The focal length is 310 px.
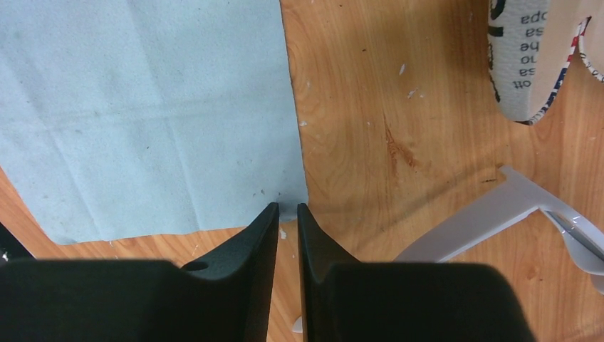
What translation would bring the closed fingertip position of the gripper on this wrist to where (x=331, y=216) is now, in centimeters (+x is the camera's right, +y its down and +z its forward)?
(2.2, 0.4, 0.5)

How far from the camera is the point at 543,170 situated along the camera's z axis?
14.1 centimetres

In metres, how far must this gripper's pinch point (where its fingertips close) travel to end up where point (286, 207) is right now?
0.002

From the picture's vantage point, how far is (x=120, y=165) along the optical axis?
14.2 cm

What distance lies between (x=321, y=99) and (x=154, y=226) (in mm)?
107

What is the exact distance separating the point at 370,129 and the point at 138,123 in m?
0.101

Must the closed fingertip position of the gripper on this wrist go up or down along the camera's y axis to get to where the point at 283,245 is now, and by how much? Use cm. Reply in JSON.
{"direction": "down", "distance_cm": 2.1}

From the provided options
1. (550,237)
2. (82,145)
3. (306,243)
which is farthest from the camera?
(550,237)

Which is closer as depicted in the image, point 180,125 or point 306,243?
point 306,243

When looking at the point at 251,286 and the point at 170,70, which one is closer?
the point at 251,286

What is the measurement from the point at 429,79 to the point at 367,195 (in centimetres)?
5.8

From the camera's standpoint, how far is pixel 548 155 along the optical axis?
0.137m

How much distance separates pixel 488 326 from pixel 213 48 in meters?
0.120

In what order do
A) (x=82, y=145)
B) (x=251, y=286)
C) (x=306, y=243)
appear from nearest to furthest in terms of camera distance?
(x=251, y=286) < (x=306, y=243) < (x=82, y=145)

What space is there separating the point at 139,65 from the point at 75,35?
2.5 centimetres

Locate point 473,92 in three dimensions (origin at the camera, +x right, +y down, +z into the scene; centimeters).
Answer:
(7.1, -3.1, 12.5)

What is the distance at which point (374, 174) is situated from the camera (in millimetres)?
143

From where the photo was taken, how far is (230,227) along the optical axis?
0.517ft

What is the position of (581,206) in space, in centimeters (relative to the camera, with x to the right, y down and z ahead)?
(13.9, 1.8, 14.9)

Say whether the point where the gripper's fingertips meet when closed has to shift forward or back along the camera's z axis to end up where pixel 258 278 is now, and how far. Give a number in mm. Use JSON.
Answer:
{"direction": "back", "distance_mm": 64}

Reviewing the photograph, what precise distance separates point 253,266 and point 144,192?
0.097 metres

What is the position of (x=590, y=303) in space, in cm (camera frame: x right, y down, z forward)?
(17.2, 7.9, 18.0)

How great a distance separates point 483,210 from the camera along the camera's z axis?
125 mm

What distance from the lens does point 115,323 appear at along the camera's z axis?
3.0cm

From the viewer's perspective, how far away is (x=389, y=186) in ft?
0.478

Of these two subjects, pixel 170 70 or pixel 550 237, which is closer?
pixel 170 70

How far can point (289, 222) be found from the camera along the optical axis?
156mm
